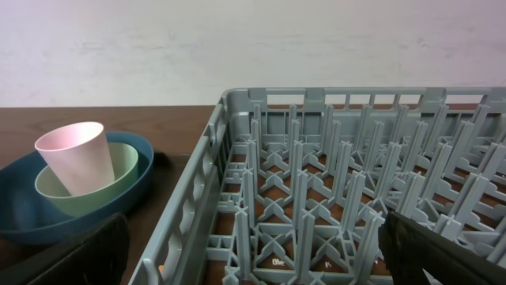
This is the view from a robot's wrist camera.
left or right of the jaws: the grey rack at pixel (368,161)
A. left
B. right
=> B
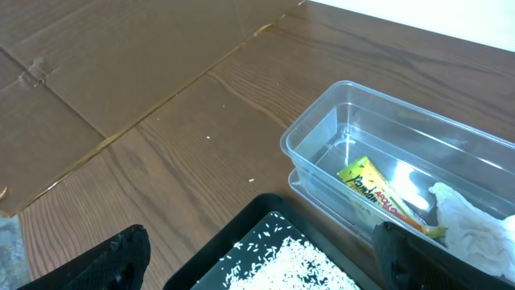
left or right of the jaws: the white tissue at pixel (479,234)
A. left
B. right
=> B
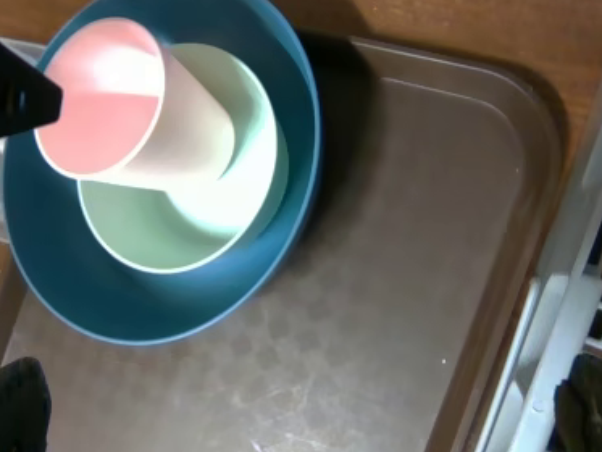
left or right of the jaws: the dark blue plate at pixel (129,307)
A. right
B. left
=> B
